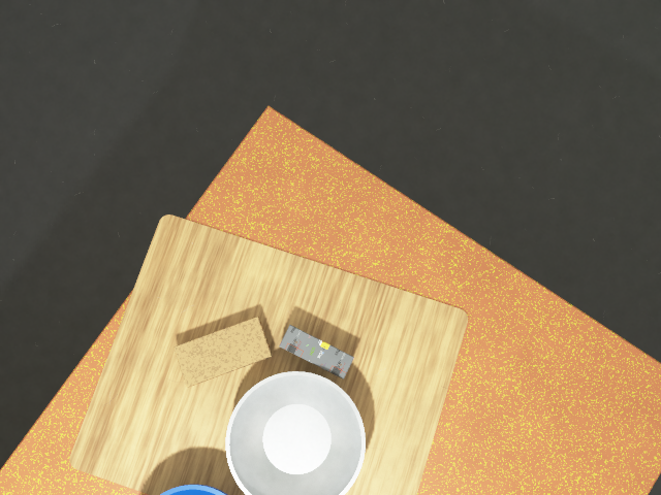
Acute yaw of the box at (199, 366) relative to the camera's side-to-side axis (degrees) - 20 deg
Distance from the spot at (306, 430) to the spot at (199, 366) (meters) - 0.144 m
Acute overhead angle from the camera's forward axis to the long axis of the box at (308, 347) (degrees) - 65 deg
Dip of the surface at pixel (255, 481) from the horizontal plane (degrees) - 50 deg
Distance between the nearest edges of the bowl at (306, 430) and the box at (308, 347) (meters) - 0.013 m
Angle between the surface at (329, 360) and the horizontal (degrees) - 0 deg
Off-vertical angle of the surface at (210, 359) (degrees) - 90 deg
